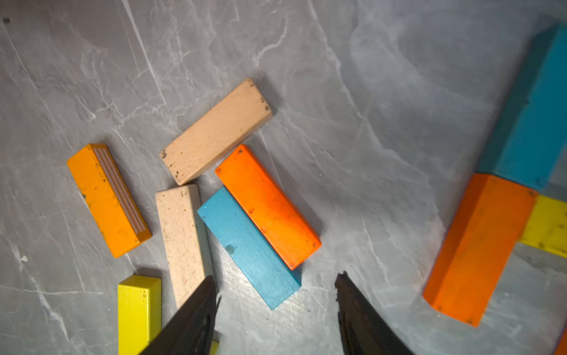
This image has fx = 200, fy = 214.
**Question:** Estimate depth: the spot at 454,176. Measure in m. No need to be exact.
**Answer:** 0.14 metres

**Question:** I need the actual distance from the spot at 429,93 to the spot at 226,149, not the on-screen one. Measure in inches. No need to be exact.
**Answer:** 6 inches

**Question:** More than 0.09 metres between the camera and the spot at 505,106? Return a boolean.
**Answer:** true

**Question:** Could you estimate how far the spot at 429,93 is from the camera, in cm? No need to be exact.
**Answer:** 14 centimetres

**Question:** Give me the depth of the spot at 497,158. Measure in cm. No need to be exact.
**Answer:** 12 centimetres

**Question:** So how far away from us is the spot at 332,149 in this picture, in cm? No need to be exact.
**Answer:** 15 centimetres

